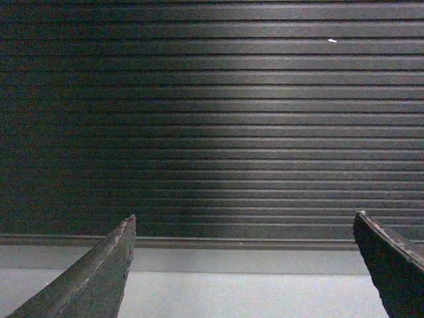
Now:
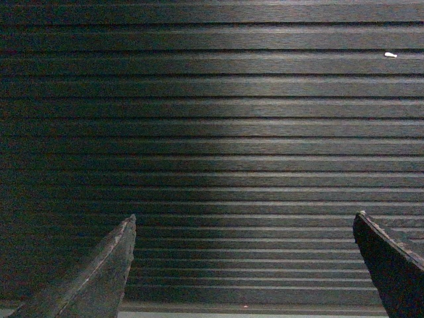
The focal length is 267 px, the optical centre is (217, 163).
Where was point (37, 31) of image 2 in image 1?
[110, 28]
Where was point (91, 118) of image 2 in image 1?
[140, 87]
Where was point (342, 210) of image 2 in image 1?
[313, 156]
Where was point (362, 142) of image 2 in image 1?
[324, 104]
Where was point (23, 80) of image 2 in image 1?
[97, 61]
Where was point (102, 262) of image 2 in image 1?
on the gripper
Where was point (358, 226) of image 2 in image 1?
on the gripper
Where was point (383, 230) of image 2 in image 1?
on the gripper
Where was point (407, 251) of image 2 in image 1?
on the gripper
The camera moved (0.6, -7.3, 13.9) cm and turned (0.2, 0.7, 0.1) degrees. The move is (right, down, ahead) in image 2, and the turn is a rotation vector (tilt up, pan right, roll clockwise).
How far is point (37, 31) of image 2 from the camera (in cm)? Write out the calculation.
Match in image 1: (110, 28)
Lens distortion: small
Corrected for the turn = (110, 28) rotated by (-0.2, -0.7, -0.1) degrees = (106, 29)
Disparity in x = 106 - 37 = 69 px
Pixels from centre = 106 - 217 = -111 px
Depth = (focal length * move right - pixels from centre * move ahead) / disparity = (267 * 0.6 - (-111) * 13.9) / 69 = (160.2 - (-1542.9)) / 69 = 1703.1 / 69 = 24.7 cm
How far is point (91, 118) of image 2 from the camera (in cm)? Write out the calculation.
Match in image 1: (140, 87)
Lens distortion: small
Corrected for the turn = (140, 87) rotated by (-0.2, -0.7, -0.1) degrees = (136, 88)
Disparity in x = 136 - 91 = 45 px
Pixels from centre = 136 - 217 = -81 px
Depth = (focal length * move right - pixels from centre * move ahead) / disparity = (267 * 0.6 - (-81) * 13.9) / 45 = (160.2 - (-1125.9)) / 45 = 1286.1 / 45 = 28.6 cm
